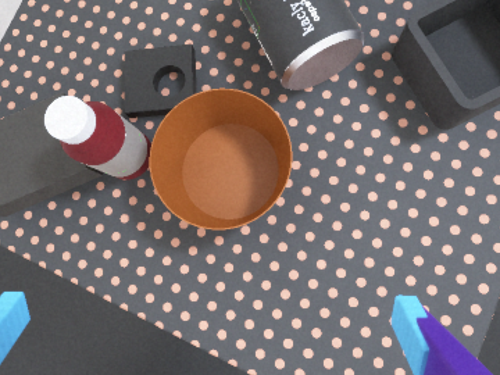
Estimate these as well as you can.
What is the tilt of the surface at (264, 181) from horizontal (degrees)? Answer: 0
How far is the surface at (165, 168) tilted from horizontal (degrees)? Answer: 78
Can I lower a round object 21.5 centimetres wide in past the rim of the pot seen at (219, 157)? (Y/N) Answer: N.
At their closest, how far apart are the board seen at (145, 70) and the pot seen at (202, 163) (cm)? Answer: 1.9
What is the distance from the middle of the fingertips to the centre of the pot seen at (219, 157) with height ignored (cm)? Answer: 9.0
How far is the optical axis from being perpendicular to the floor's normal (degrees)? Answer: 80
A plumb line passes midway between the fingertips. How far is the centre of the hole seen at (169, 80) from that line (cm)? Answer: 18.7
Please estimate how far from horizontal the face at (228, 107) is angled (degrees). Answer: 78
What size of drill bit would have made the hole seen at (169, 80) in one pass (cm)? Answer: 3.0
